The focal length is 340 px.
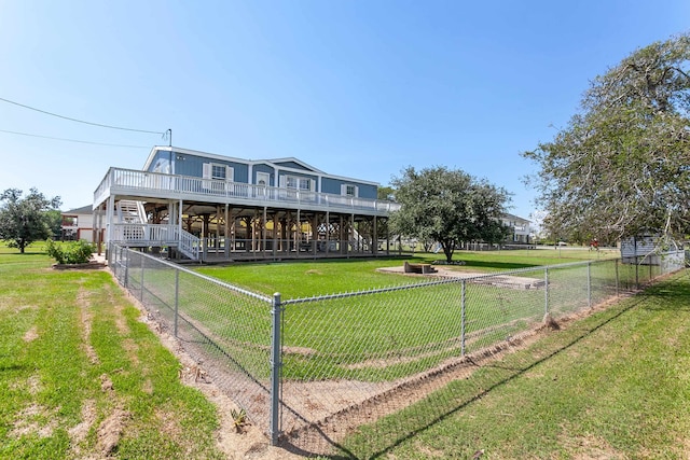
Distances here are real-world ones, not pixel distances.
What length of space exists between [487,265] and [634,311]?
1139 cm

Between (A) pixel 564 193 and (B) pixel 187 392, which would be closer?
(B) pixel 187 392

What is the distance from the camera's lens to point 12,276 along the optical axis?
37.2 ft

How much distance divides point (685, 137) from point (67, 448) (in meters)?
11.8

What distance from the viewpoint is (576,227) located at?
10.9 metres

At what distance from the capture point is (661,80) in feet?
33.6

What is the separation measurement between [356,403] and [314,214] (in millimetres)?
20663

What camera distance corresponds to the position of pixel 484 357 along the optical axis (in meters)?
4.80

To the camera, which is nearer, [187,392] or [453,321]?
[187,392]

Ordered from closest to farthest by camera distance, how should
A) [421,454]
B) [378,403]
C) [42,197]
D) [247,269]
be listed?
[421,454] → [378,403] → [247,269] → [42,197]

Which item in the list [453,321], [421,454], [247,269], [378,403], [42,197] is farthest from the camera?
[42,197]

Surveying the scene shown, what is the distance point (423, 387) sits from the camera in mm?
3766

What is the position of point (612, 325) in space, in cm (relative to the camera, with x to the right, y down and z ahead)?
(516, 185, 653)

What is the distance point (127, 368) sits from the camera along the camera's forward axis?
4.03m

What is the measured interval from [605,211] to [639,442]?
24.8ft

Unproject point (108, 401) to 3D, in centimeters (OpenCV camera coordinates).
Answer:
(-227, 164, 325)

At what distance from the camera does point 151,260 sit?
7.21 meters

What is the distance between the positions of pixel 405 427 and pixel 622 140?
8.82m

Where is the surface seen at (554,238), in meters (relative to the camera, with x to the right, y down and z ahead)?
(7.82, 0.32, 12.66)

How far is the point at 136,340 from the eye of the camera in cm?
506

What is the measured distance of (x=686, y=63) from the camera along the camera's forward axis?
9.93 metres

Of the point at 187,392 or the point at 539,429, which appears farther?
the point at 187,392

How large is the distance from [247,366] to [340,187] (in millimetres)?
23148
